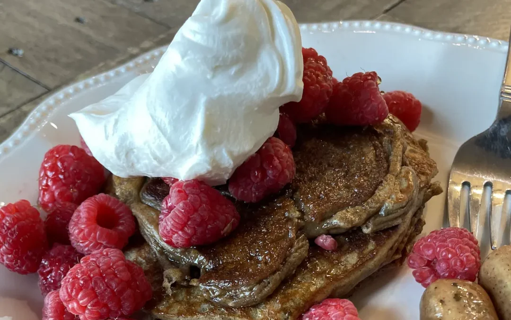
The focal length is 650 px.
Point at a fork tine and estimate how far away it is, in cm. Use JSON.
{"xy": [493, 215], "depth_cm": 21.4}
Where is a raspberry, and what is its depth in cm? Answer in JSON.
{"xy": [196, 215], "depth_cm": 18.1}
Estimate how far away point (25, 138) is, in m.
0.238
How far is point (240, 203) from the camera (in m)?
0.200
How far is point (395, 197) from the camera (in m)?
0.194
